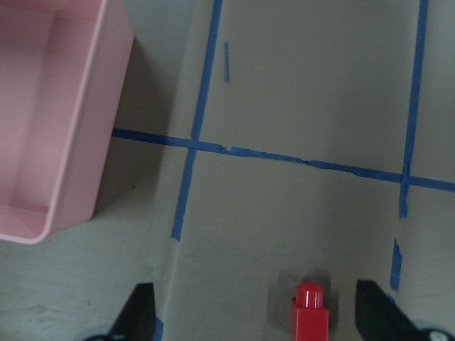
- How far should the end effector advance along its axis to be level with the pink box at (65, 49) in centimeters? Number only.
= 23.1
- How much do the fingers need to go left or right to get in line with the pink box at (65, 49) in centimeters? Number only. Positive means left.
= +19.6
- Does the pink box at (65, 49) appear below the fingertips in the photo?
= no
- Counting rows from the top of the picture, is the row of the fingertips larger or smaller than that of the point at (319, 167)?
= larger
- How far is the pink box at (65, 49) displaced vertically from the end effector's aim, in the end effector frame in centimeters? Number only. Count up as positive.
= +17.0
